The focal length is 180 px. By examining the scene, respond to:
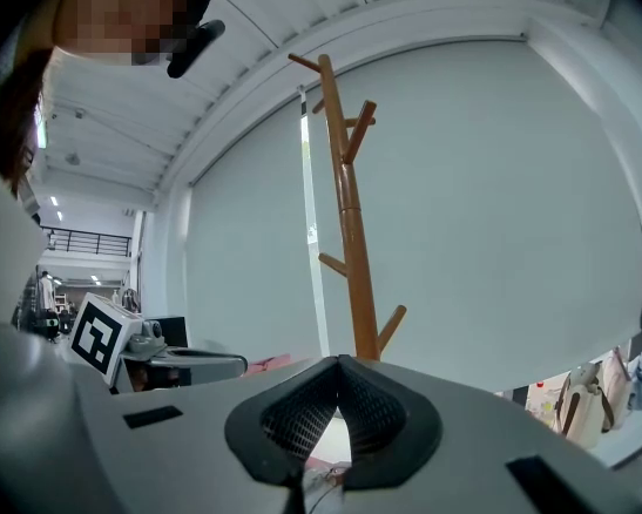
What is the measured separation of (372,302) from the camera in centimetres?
22.3

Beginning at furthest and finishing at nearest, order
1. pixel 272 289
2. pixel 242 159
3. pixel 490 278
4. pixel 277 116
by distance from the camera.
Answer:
pixel 242 159 → pixel 277 116 → pixel 272 289 → pixel 490 278

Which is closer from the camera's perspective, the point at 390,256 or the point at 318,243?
the point at 390,256

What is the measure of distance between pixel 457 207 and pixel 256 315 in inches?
45.70

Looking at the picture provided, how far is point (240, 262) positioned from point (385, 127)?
46.13 inches

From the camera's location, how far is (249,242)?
1.13 metres

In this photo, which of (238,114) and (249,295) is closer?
(249,295)

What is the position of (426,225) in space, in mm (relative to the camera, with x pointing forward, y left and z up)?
(607, -401, 124)

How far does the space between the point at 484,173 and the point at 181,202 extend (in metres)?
2.75

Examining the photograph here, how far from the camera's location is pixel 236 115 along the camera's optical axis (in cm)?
128.4

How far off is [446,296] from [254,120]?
185.5 centimetres

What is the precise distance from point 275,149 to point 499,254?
54.47 inches

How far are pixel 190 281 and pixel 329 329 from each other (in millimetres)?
1613

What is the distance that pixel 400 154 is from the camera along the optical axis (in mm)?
690

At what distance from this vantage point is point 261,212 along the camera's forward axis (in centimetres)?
110.8

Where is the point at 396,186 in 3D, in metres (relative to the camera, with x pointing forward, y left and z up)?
(0.687, -0.312, 0.305)

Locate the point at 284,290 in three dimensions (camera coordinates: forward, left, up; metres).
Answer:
(0.925, 0.194, -0.176)

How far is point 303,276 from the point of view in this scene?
872 millimetres

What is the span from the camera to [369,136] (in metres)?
0.78

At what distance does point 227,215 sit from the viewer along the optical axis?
134.1 cm

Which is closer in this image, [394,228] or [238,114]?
[394,228]

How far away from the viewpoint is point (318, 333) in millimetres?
789

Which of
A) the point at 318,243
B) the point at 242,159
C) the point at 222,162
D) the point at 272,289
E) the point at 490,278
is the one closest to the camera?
the point at 490,278
